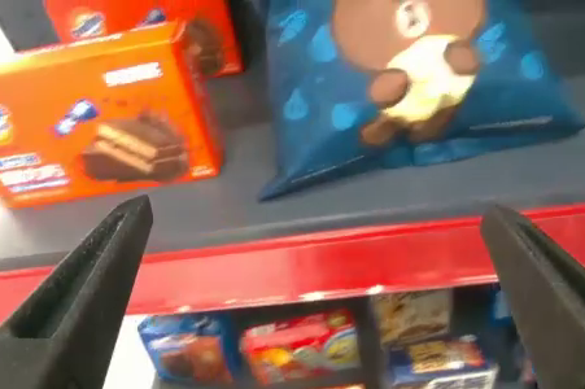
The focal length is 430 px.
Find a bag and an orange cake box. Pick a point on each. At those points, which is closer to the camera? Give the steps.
Bag: at (414, 83), depth ≈ 23.2 cm
Orange cake box: at (82, 122), depth ≈ 28.0 cm
Depths: 23.2 < 28.0
Answer: bag
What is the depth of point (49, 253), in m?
0.29
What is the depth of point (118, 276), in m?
0.10
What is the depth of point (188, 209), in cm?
29.5
